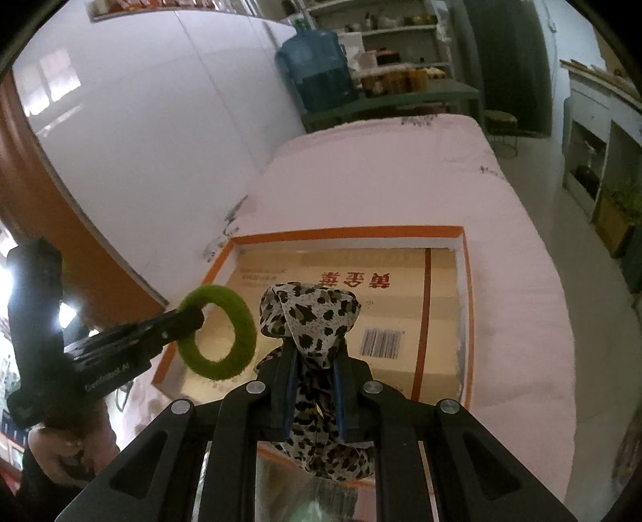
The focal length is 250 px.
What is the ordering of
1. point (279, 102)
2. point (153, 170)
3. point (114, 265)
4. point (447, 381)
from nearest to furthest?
point (447, 381)
point (114, 265)
point (153, 170)
point (279, 102)

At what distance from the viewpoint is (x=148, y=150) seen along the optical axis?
31.7 cm

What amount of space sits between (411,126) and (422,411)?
58.5 centimetres

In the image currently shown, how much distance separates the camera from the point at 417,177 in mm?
345

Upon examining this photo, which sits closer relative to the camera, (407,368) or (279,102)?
(407,368)

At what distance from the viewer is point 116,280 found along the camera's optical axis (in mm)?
275

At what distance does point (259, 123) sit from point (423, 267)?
2.234ft

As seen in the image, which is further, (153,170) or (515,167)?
(515,167)

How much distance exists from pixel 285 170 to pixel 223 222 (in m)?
0.19

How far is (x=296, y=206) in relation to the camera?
0.40m

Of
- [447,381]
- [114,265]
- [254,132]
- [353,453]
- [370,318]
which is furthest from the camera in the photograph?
[254,132]

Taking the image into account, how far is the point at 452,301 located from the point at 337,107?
1.05 metres

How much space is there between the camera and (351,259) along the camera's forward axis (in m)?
0.27

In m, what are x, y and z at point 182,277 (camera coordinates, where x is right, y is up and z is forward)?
(-0.239, -0.005, 0.396)

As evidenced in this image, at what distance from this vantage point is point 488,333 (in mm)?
171

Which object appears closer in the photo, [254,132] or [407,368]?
[407,368]

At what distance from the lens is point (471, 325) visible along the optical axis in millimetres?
158

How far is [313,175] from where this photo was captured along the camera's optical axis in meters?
0.46

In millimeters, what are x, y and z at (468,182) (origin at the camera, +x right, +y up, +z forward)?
(226, 138, 303)

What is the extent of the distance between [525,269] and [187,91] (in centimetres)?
66.5

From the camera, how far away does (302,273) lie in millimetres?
287

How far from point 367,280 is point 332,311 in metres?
0.14

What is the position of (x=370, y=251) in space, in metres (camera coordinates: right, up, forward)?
(0.060, 0.026, 0.271)
